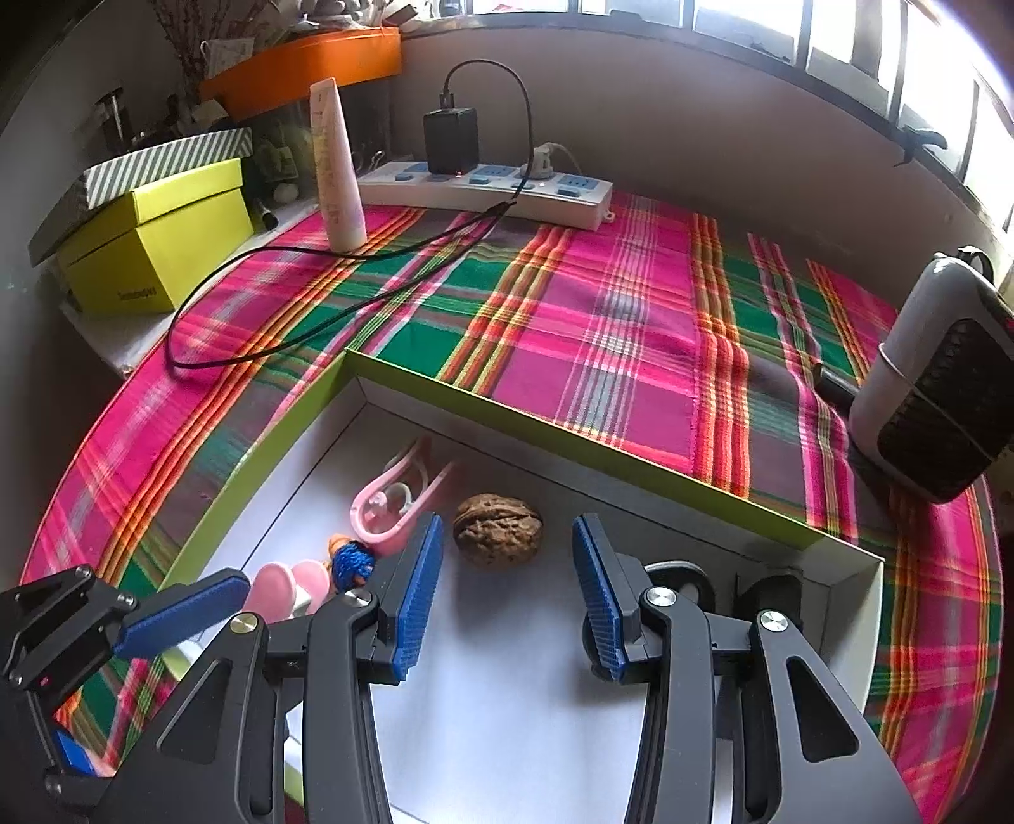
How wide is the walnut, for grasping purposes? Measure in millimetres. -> 28 millimeters
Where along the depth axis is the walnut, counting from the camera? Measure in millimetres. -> 118 millimeters
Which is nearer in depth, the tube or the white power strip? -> the tube
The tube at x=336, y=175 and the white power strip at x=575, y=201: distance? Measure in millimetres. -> 186 millimeters
